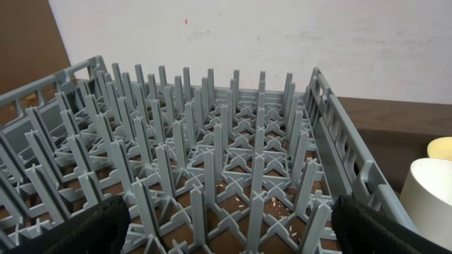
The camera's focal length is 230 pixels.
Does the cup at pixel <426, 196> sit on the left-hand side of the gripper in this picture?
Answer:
nope
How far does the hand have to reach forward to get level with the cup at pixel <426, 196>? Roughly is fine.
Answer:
about 9 centimetres
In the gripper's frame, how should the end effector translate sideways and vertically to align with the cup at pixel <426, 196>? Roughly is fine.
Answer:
18 centimetres to the right, 8 centimetres down
